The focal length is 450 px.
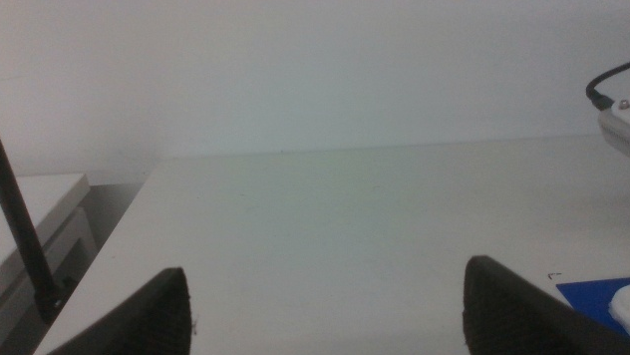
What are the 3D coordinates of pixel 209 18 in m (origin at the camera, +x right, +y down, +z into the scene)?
(-0.132, -0.200, 0.572)

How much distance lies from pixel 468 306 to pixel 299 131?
538 mm

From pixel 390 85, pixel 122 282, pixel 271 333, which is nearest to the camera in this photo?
pixel 271 333

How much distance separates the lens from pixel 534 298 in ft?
0.297

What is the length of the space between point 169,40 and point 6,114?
10.06 inches

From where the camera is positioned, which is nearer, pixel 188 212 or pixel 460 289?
pixel 460 289

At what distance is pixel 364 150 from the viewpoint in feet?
2.151

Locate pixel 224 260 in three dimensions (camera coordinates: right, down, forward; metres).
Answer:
(-0.086, 0.079, 0.430)

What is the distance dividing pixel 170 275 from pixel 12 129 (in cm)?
65.8

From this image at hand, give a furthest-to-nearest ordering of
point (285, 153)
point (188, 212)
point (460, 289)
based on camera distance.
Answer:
point (285, 153) > point (188, 212) > point (460, 289)

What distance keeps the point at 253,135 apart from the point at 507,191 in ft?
1.121

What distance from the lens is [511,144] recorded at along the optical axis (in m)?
0.644

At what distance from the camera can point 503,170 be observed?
57.1 centimetres

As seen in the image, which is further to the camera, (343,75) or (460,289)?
(343,75)

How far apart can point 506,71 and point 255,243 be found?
41.1 cm

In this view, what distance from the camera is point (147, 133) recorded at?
25.14 inches

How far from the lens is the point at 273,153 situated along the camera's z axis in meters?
0.656

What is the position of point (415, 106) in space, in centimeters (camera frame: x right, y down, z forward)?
(13.9, -9.9, 62.6)

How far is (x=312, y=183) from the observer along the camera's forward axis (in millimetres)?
567

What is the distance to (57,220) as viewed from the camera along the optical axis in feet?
1.780

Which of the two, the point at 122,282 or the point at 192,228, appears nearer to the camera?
the point at 122,282

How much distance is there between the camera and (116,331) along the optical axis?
0.084m

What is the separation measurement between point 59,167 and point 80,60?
0.542 ft
